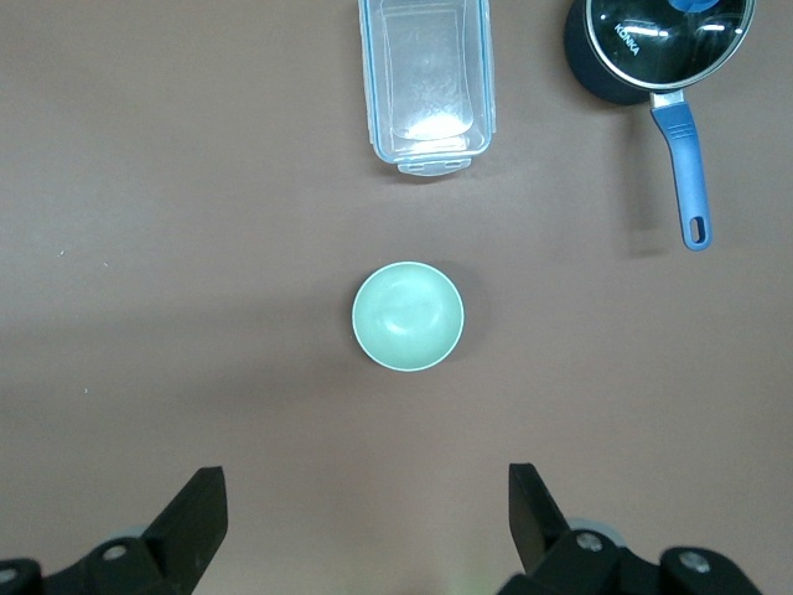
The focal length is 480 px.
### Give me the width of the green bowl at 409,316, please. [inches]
5.4 in

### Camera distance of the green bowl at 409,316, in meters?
0.614 m

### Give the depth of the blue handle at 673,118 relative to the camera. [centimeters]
50.0 cm

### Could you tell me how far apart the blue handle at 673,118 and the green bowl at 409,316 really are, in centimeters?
36.6 cm

